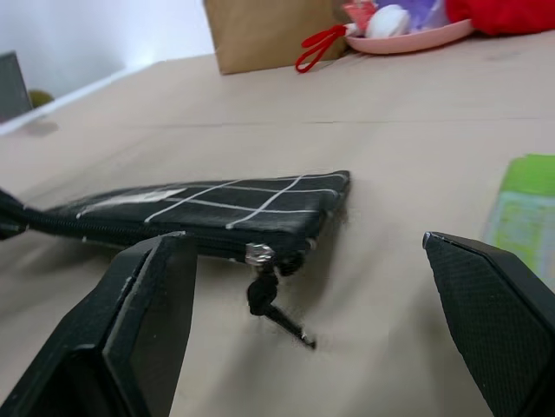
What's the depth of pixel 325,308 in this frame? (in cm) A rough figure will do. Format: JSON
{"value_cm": 14}
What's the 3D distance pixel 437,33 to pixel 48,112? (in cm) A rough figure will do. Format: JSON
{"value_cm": 79}
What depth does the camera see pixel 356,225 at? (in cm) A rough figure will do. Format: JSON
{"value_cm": 18}
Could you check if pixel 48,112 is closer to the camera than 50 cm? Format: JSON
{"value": false}
